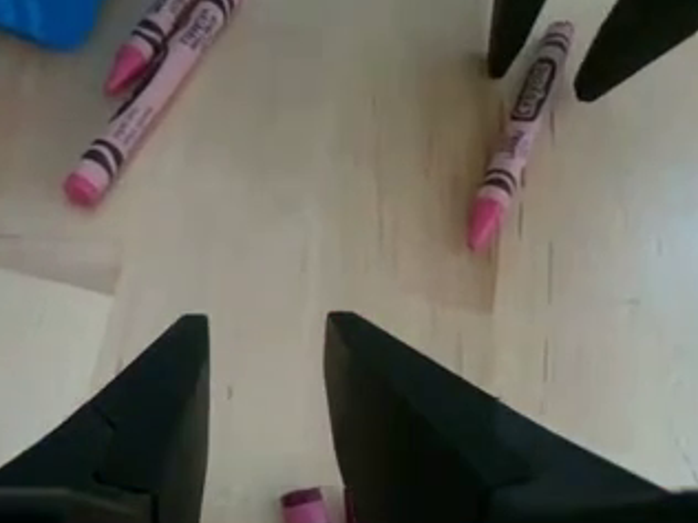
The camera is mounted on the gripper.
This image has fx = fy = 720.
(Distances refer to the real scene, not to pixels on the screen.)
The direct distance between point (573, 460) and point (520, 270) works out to 13.4 centimeters.
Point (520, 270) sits 19.9 centimeters from the camera.
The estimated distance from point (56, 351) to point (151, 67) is 7.6 centimeters.
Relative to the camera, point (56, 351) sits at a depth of 14.4 centimeters.
